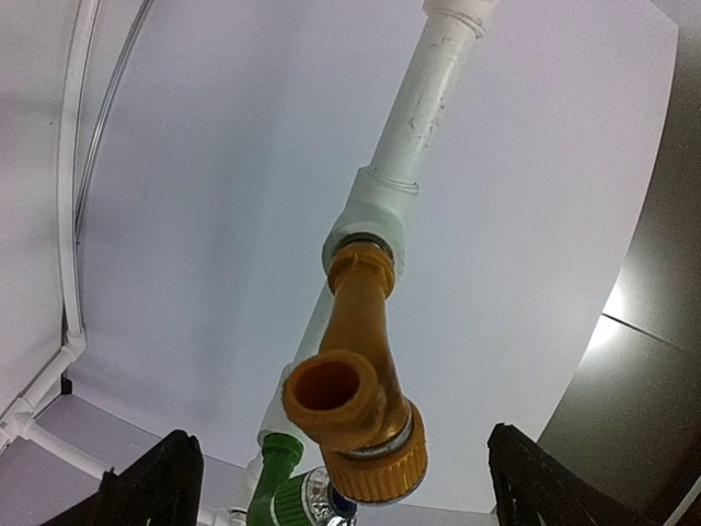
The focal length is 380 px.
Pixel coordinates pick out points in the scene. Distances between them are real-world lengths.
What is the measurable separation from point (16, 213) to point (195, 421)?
453 mm

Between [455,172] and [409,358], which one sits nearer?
[455,172]

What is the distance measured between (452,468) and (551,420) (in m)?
0.23

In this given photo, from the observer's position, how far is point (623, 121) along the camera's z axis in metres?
0.53

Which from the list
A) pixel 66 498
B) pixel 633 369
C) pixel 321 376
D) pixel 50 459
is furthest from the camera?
pixel 633 369

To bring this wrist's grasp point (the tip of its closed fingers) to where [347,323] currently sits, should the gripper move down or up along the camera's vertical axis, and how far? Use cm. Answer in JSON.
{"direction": "up", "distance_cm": 3.3}

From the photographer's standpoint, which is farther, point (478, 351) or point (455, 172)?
point (478, 351)

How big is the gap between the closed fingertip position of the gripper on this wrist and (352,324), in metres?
0.04

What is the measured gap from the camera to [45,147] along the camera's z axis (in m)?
0.35

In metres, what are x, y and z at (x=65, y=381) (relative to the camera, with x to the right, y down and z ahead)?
(-0.531, 0.226, 0.566)

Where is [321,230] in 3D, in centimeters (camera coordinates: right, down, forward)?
(-3.0, -4.8, 54.5)

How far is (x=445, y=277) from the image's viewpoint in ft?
1.86

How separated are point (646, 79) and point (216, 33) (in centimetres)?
78.7

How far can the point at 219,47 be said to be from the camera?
48.3cm

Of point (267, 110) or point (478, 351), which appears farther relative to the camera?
point (478, 351)

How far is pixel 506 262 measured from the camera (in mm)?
567

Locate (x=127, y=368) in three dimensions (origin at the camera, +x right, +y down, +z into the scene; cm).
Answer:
(-38.0, 18.6, 57.8)

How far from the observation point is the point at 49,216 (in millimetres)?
408

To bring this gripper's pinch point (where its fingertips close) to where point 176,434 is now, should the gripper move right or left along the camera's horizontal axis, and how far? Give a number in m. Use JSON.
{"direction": "left", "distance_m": 0.046}

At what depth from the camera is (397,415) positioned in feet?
0.31

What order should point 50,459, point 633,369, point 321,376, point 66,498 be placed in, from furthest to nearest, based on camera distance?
1. point 633,369
2. point 50,459
3. point 66,498
4. point 321,376

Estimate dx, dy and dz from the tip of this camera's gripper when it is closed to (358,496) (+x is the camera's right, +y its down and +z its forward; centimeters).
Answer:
(0.3, 2.5, 1.4)

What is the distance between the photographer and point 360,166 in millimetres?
527

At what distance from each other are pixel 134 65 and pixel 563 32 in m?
0.71

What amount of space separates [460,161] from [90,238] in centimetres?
60.3

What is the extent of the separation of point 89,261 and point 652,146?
1.05 meters

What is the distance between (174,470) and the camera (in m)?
0.08
